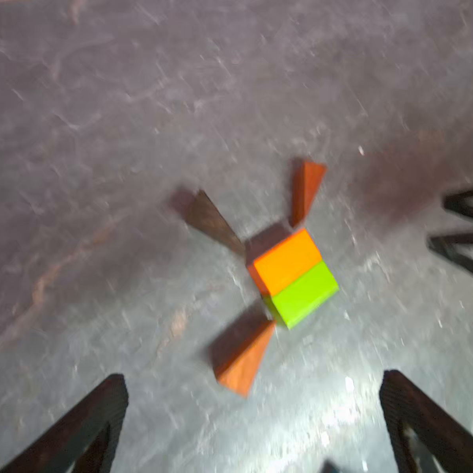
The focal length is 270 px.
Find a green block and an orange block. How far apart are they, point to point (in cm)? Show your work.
Green block: at (297, 301), depth ≈ 23.0 cm
Orange block: at (294, 255), depth ≈ 23.9 cm
Gap across the image ≈ 3.7 cm
Depth gap = 23.9 - 23.0 = 0.9 cm
Straight-line distance = √(gap across the image² + depth gap²) = √(3.7² + 0.9²) = 3.8 cm
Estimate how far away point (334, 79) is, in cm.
33.8
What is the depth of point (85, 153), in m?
0.249
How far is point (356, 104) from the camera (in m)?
0.337
